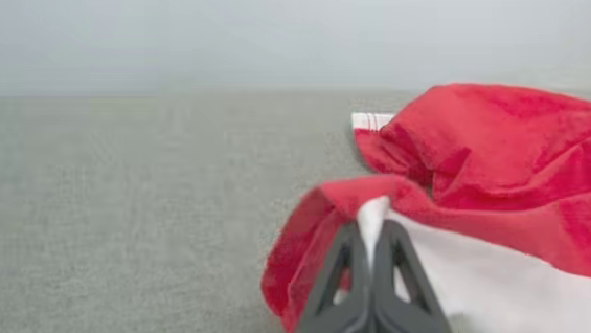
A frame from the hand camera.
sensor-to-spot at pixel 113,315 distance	0.214 m
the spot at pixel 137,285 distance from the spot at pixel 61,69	0.450 m
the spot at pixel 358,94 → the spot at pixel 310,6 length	0.270 m
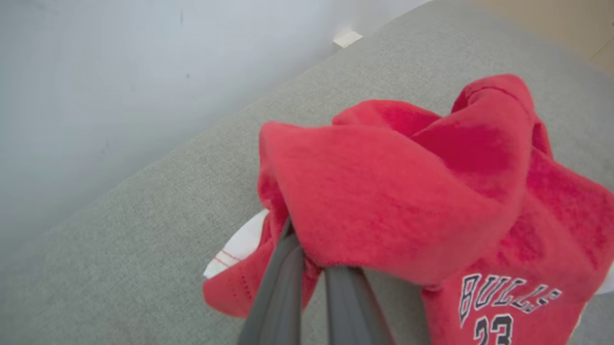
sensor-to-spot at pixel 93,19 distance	0.287 m
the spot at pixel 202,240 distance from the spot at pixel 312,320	0.098 m
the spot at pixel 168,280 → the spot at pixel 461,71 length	0.393 m
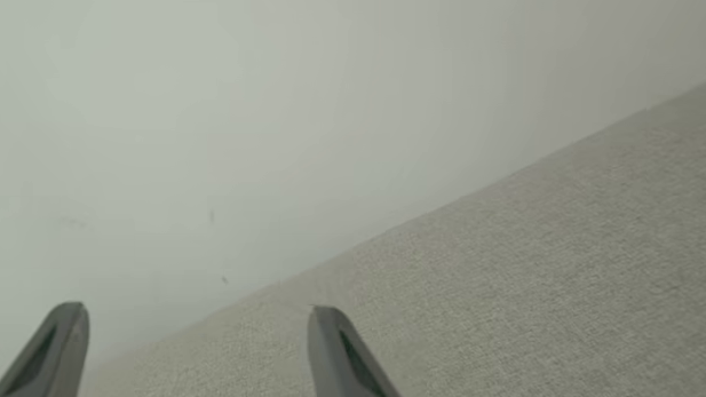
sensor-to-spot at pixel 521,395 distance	0.250 m
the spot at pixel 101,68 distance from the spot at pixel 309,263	0.341 m
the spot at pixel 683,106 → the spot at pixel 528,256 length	0.193 m
